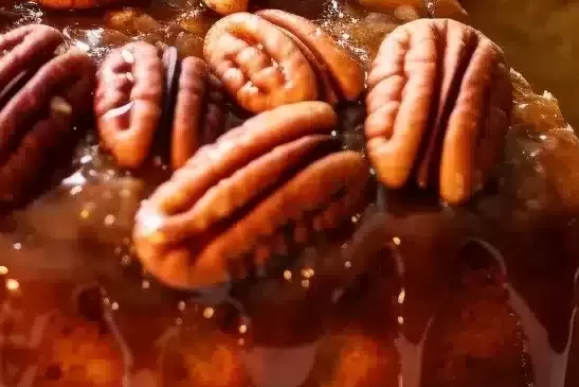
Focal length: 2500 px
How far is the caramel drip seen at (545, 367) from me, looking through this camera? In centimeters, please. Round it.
33 centimeters from the camera.

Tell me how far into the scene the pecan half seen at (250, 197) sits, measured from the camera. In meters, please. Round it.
About 0.31 meters.

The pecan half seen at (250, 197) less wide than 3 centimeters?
Yes.

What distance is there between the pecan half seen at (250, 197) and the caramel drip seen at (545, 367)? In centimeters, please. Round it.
Somewhere around 5 centimeters.

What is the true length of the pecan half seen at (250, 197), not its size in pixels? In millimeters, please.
Roughly 30 millimeters at its longest.

